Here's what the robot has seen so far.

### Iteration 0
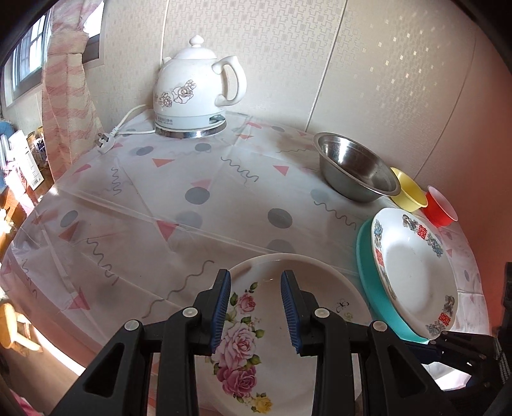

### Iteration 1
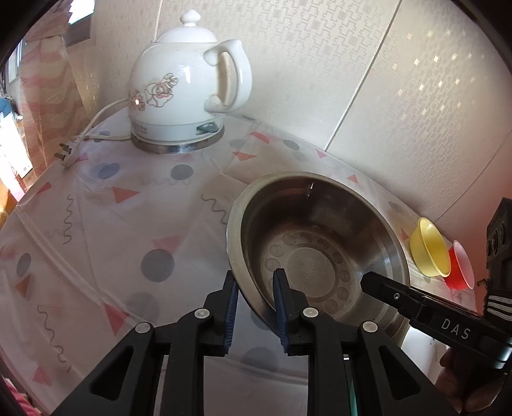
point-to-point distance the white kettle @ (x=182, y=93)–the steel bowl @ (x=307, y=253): 22.5cm
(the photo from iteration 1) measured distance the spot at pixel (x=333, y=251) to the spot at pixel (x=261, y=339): 12.1cm
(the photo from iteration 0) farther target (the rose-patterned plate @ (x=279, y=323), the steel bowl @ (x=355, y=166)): the steel bowl
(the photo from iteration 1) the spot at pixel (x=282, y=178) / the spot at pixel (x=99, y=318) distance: 20.3cm
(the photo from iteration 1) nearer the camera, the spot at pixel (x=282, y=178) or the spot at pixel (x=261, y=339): the spot at pixel (x=261, y=339)
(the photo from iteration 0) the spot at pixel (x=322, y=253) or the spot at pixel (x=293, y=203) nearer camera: the spot at pixel (x=322, y=253)
